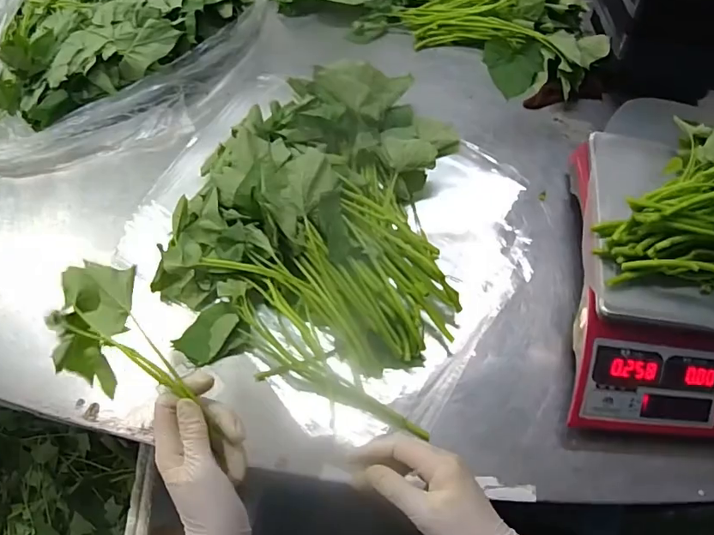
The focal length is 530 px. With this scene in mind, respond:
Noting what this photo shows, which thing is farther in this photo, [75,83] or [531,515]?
[75,83]

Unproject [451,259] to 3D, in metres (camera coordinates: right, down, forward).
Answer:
(0.105, -0.009, 0.577)

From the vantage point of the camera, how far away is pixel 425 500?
367mm

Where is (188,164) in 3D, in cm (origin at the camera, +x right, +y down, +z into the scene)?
(-22.1, -13.6, 66.1)

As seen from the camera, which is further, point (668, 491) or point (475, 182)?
point (475, 182)

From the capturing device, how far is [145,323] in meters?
0.564

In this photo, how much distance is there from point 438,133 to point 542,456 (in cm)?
39.8

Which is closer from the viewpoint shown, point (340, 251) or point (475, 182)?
point (340, 251)

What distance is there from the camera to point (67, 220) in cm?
64.1

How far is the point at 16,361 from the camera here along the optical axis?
0.553 meters

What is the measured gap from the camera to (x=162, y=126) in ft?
2.279

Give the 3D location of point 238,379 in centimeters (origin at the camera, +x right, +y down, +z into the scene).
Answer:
(-12.7, 12.1, 55.1)

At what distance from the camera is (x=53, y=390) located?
54.1cm

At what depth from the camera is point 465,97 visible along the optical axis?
70.5cm

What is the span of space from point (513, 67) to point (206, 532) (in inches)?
27.62

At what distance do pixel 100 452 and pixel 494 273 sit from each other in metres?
0.844

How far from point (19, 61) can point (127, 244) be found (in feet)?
1.215

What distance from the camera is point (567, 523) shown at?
548 mm

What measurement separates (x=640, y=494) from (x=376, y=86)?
55.2cm

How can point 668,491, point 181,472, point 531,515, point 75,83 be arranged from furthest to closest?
1. point 75,83
2. point 531,515
3. point 668,491
4. point 181,472

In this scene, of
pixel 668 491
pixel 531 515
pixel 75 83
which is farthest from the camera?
pixel 75 83

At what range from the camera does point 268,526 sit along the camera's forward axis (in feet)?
2.015

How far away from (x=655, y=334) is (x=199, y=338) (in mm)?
465
